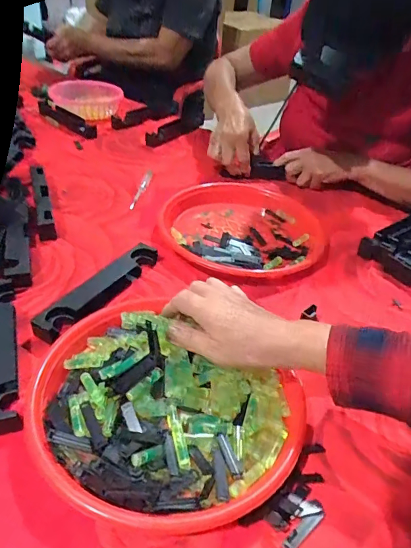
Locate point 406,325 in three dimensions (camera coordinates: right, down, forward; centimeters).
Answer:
(26.1, 6.7, 56.3)

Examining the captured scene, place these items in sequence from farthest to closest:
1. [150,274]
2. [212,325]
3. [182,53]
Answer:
[182,53]
[150,274]
[212,325]

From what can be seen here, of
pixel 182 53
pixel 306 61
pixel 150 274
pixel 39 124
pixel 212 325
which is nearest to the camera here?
pixel 212 325

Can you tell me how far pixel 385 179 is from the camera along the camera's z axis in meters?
0.790

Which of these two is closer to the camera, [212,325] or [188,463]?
[188,463]

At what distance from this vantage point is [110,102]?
1033 millimetres

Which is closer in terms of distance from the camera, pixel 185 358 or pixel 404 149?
pixel 185 358

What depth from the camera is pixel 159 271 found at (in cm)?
60.2

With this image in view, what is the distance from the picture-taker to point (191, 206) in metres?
0.731

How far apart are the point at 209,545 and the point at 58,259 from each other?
0.411 meters

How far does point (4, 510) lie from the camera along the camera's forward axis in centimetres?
34.3

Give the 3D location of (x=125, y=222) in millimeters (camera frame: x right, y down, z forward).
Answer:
(-127, -82, 685)

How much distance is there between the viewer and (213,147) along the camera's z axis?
788mm

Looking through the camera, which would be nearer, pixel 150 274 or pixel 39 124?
pixel 150 274

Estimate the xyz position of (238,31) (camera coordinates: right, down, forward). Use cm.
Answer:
(17.5, -130.2, 231.9)

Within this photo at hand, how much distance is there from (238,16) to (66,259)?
216.4 centimetres

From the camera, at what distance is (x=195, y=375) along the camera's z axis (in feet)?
1.431

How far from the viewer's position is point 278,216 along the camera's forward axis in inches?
29.17

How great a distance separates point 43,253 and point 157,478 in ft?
1.231

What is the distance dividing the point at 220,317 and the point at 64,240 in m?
0.330

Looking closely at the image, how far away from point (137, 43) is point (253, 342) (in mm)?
1016

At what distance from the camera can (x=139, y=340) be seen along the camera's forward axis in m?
0.451

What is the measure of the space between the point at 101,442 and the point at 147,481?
0.054 m
